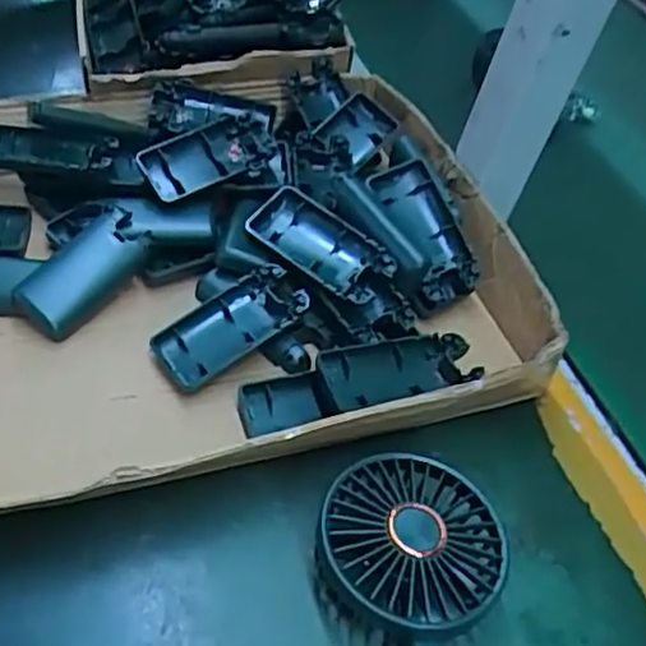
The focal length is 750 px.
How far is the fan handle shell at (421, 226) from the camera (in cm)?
50.4
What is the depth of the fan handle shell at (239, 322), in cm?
46.0
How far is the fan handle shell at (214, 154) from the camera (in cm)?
52.6
